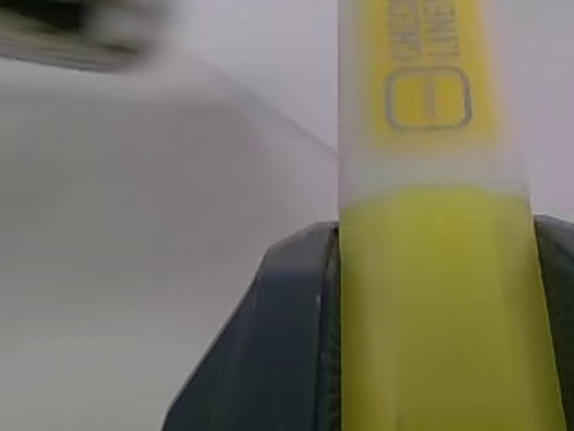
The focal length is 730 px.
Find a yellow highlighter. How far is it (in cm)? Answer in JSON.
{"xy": [452, 389], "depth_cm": 7.7}
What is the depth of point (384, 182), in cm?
9.4
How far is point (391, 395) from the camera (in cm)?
7.7
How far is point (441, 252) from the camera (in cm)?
8.6
